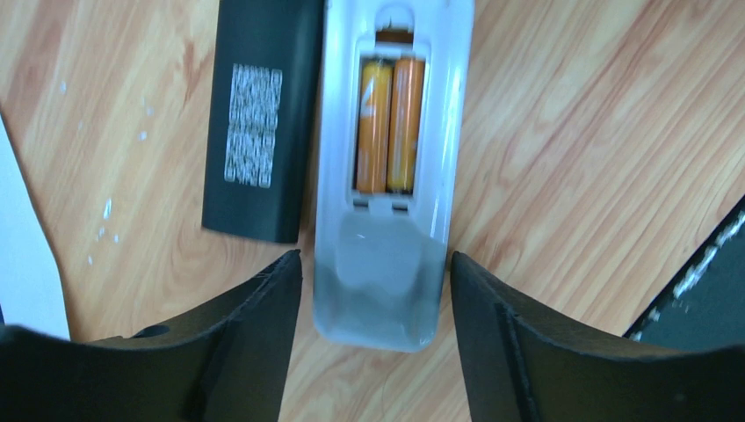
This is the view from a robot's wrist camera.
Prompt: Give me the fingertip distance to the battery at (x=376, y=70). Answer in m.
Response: 0.069 m

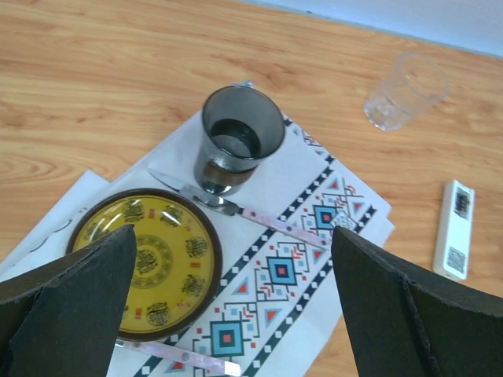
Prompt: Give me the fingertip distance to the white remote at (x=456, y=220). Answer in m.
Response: 0.434 m

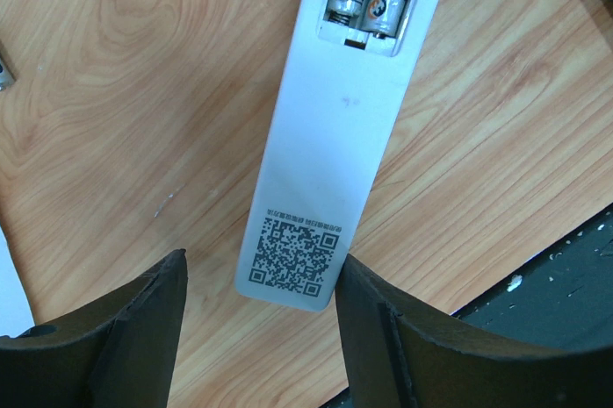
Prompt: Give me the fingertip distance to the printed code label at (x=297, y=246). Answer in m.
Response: 0.027 m

